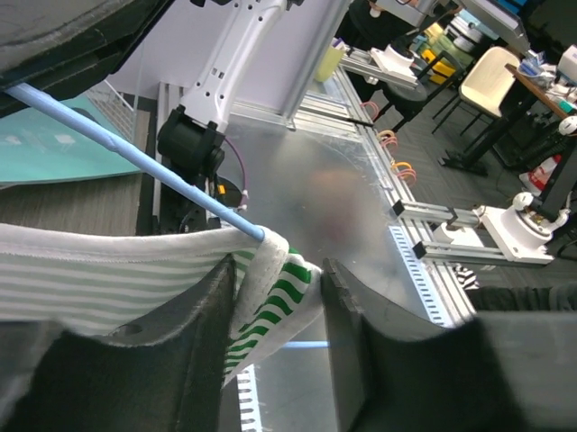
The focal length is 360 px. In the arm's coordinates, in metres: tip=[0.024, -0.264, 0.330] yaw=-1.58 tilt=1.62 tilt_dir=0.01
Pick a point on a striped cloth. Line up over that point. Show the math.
Striped cloth: pixel (93, 283)
Going straight down, the gripper lands at: (170, 430)
Error right in the image ~ -0.068 m
Error up in the image ~ -0.018 m, after correcting for the viewing angle (in raw pixels, the point is above the landing spot)
Image right, in the arm's axes = (cos(yaw), sin(yaw)) = (cos(-1.58), sin(-1.58)) = (-0.009, -1.000)
Image up, in the arm's axes = (-sin(yaw), cos(yaw)) = (1.000, -0.009)
Move = error right * image right + error up * image up = -0.068 * (-0.009, -1.000) + (-0.018) * (1.000, -0.009) = (-0.017, 0.068) m
Target = tip + move = (0.024, -0.264) + (-0.017, 0.068) = (0.007, -0.196) m
Distance to move = sqrt((-0.017)**2 + 0.068**2) = 0.070 m
Lined up already (within 0.02 m)? 0.070 >= 0.02, so no
